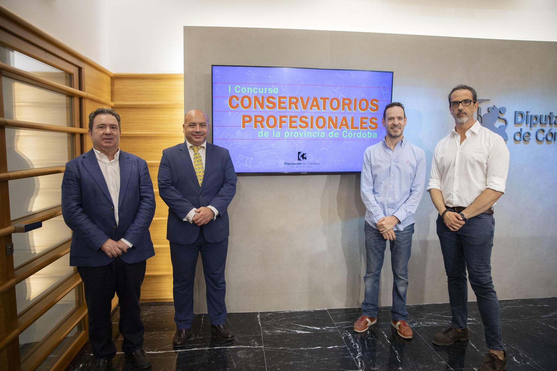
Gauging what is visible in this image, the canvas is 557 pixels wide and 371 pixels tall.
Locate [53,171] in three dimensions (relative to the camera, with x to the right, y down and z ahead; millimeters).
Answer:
(-1556, -94, 2449)

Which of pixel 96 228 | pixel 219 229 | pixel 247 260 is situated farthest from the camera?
pixel 247 260

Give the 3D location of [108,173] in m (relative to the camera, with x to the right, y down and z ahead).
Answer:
(-1.15, -0.08, 2.41)

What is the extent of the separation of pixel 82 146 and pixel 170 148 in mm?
757

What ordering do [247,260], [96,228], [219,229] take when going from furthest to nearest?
[247,260], [219,229], [96,228]

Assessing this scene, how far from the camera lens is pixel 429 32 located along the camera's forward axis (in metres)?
3.73

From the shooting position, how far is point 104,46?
3492 millimetres

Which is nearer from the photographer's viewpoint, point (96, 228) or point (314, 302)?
point (96, 228)

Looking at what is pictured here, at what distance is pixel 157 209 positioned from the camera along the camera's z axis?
147 inches

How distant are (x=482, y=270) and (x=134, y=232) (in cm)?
247

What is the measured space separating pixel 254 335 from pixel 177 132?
212 cm

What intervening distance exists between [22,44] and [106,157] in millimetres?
814

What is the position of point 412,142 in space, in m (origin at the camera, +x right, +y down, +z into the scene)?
(1.31, -0.42, 3.47)

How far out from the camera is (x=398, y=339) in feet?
9.64

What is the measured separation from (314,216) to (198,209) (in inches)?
47.3

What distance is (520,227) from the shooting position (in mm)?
3711

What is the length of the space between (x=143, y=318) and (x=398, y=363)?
7.52 ft

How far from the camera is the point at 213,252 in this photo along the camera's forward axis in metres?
2.91

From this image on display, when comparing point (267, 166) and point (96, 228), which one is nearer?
point (96, 228)

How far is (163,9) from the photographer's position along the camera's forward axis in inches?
141

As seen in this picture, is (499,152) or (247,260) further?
(247,260)

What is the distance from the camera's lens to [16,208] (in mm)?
2162

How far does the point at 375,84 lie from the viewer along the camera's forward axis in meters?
3.31
